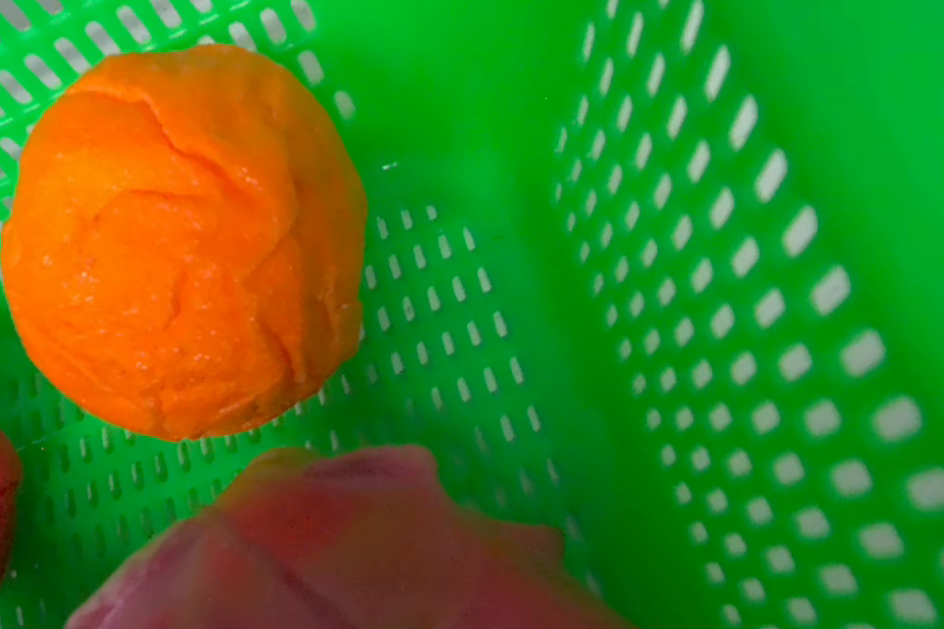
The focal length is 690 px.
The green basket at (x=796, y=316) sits 0.092 meters from the camera.
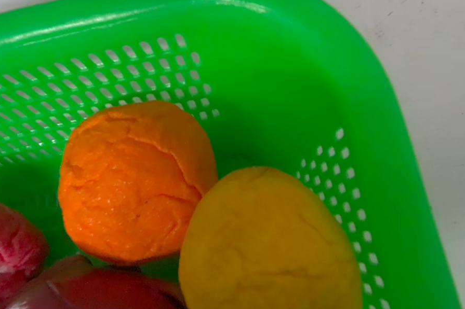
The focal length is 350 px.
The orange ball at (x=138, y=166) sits 0.141 meters from the camera.
